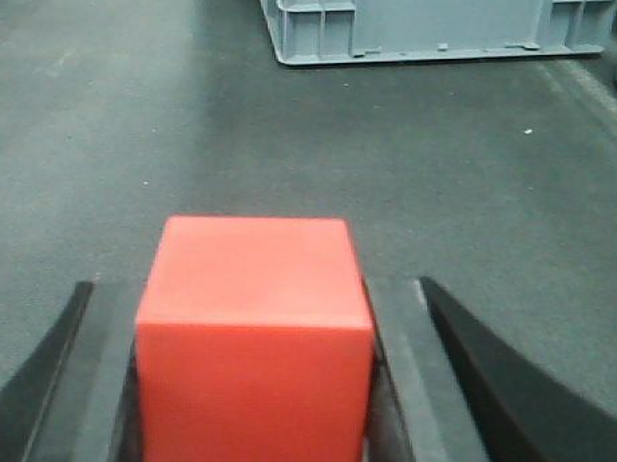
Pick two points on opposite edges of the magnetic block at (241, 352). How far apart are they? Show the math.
Actual size ~ 3.3 cm
Edges: (137, 352), (372, 352)
Size in the image = 372 - 137 = 235 px
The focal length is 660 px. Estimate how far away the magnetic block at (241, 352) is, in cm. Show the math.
Distance = focal length * actual size / size in the image = 660 * 3.3 / 235 = 9.3 cm
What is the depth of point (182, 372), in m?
0.094
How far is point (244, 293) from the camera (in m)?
0.097
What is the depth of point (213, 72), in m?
0.785
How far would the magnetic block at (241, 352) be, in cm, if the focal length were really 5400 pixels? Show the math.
Distance = focal length * actual size / size in the image = 5400 * 3.3 / 235 = 75.8 cm
